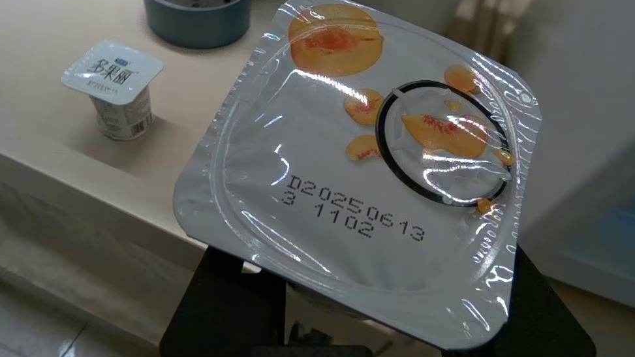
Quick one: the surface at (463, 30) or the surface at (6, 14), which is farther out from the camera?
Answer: The surface at (463, 30).
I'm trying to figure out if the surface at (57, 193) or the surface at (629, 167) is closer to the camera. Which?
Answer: The surface at (629, 167).
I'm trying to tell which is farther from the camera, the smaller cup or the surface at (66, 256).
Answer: The surface at (66, 256).
